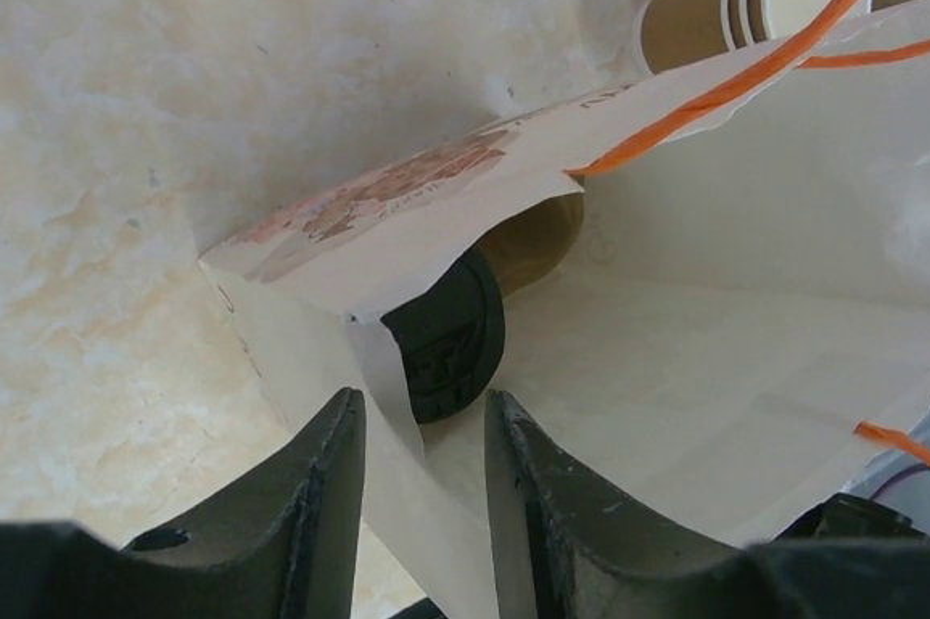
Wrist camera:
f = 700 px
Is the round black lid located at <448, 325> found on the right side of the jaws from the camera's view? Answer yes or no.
yes
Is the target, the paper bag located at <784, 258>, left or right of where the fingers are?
right
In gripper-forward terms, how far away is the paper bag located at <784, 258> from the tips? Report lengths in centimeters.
13.0 cm
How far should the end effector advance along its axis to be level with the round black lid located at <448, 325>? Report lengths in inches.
4.6 in
